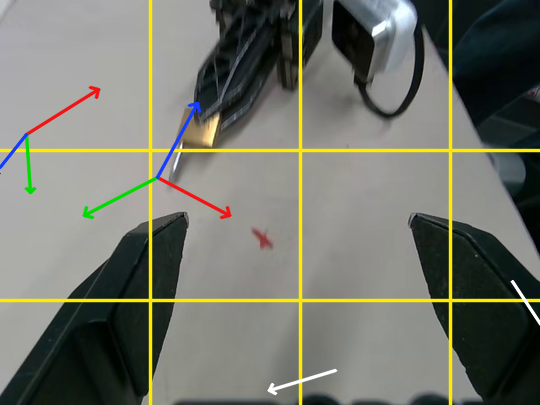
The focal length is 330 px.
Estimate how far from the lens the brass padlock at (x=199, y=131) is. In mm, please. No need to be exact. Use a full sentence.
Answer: The picture puts the brass padlock at (x=199, y=131) at a depth of 186 mm.
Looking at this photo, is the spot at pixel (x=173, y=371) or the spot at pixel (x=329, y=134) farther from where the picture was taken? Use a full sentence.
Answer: Comparing the spot at pixel (x=173, y=371) with the spot at pixel (x=329, y=134), the object at greater depth is the spot at pixel (x=329, y=134).
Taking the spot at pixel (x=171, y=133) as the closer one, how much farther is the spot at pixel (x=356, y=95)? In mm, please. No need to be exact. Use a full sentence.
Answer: Depth-wise, the spot at pixel (x=356, y=95) exceeds the spot at pixel (x=171, y=133) by 33 mm.
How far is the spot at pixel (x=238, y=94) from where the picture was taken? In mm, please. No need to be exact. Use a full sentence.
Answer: The estimated depth of the spot at pixel (x=238, y=94) from the camera is 191 mm.
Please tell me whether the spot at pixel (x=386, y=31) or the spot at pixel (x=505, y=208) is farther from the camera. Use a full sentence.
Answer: For the spot at pixel (x=386, y=31) versus the spot at pixel (x=505, y=208), the deeper object is the spot at pixel (x=505, y=208).
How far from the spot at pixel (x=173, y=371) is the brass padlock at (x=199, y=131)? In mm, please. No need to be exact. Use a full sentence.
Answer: The vector from the brass padlock at (x=199, y=131) to the spot at pixel (x=173, y=371) has a length of 121 mm.
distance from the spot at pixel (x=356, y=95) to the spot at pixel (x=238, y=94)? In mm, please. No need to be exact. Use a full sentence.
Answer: A string stretched from the spot at pixel (x=356, y=95) to the spot at pixel (x=238, y=94) would measure 97 mm.
